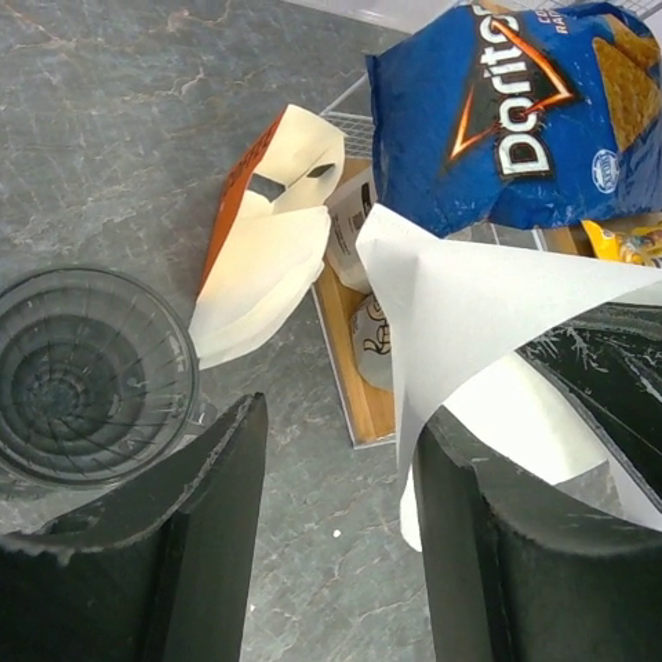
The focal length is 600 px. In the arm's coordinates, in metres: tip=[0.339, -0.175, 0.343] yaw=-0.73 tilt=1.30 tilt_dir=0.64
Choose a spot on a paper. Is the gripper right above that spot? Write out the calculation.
Paper: at (468, 304)
Where the gripper would land: (337, 406)
Offset right in the picture: about 0.003 m
Offset up in the picture: about 0.013 m
Picture right, in the arm's axes = (cos(yaw), sin(yaw)) = (cos(-0.73), sin(-0.73)) = (0.745, -0.667)
Picture up, in the arm's axes = (-sin(yaw), cos(yaw)) = (0.667, 0.745)
Move = offset right * picture right + offset up * picture up = 0.003 * (0.745, -0.667) + 0.013 * (0.667, 0.745) = (0.011, 0.008) m
Target = tip + move = (0.339, -0.175) + (0.011, 0.008) = (0.350, -0.167) m
Length of the move = sqrt(0.011^2 + 0.008^2) = 0.014 m
Lined up (within 0.02 m)? 0.014 < 0.02, so yes
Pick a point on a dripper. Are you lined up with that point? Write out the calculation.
Dripper: at (79, 371)
Where the gripper would land: (337, 406)
Offset right in the picture: about -0.020 m
Offset up in the picture: about 0.058 m
Picture right, in the arm's axes = (cos(yaw), sin(yaw)) = (cos(-0.73), sin(-0.73)) = (0.745, -0.667)
Picture up, in the arm's axes = (-sin(yaw), cos(yaw)) = (0.667, 0.745)
Move = offset right * picture right + offset up * picture up = -0.020 * (0.745, -0.667) + 0.058 * (0.667, 0.745) = (0.024, 0.057) m
Target = tip + move = (0.339, -0.175) + (0.024, 0.057) = (0.363, -0.118) m
Length of the move = sqrt(0.024^2 + 0.057^2) = 0.062 m
Lined up (within 0.02 m)? 0.062 >= 0.02, so no
